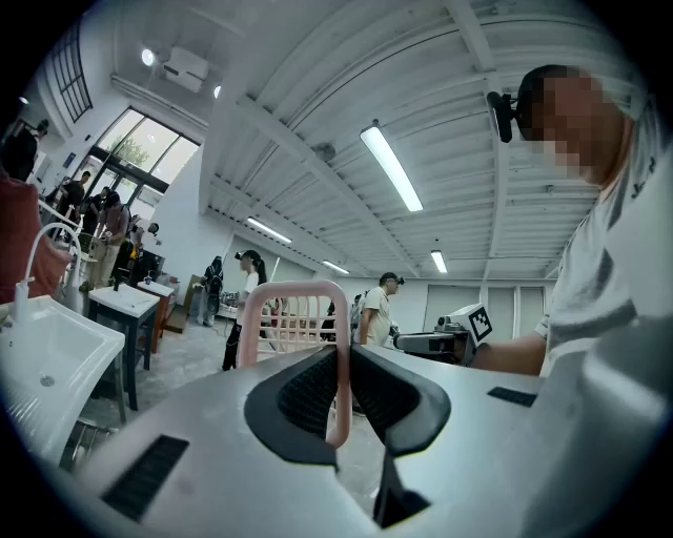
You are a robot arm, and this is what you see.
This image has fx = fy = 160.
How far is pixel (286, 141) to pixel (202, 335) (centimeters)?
348.5 cm.
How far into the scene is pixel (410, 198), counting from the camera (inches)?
65.2 in.
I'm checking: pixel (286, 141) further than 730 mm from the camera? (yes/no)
Yes.
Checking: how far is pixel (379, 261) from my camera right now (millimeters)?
4604 mm.
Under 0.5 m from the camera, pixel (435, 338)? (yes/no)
Yes.
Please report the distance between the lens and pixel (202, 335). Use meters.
2.337 m.
